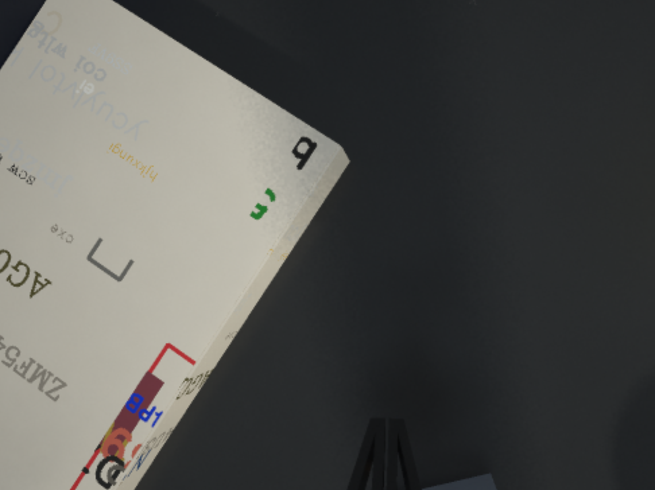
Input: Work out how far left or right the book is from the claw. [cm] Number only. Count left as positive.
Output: 11.5
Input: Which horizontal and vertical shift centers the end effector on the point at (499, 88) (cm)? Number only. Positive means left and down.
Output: [-4.3, -3.5]
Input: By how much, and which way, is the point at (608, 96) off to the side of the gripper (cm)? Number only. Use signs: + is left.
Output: -8.8
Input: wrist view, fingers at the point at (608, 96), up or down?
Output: up
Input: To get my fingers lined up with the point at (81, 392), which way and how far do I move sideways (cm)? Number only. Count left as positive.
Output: 12.1
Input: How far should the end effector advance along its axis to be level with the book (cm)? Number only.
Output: 10.2
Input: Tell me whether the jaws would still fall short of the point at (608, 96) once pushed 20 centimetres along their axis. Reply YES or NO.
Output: NO
